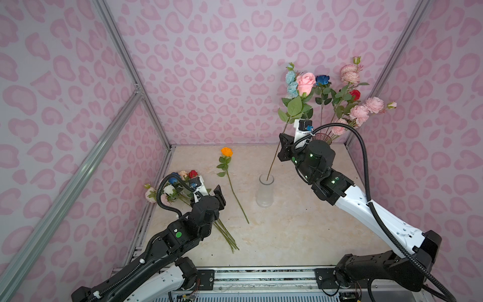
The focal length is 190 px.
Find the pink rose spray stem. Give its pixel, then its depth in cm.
(350, 74), 83.2 cm
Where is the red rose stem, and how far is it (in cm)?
(356, 95), 90.7 cm
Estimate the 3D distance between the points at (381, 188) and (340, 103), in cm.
49.4
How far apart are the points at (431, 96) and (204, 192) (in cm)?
91.8
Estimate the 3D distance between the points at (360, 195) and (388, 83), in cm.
75.5
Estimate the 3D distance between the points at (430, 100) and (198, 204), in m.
0.923
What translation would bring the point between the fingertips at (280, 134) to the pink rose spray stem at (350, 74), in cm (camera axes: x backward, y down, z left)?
-15.4, -28.7, -33.4
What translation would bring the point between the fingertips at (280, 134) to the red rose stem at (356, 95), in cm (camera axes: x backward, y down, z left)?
-22.9, -22.1, -40.3
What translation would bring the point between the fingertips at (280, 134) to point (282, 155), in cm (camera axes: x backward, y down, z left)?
7.7, 7.9, 0.6
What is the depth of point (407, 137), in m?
0.827
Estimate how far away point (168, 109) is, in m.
1.068
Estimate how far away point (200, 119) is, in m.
1.123
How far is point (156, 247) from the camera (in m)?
0.474
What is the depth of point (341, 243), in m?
0.843
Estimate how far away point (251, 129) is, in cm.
118.3
